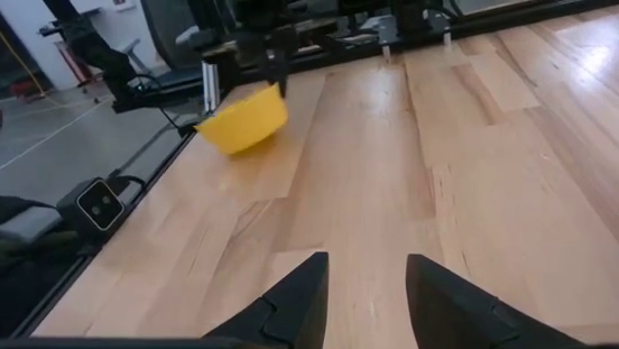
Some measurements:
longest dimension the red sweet not in frame
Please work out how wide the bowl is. approximately 5.8 cm
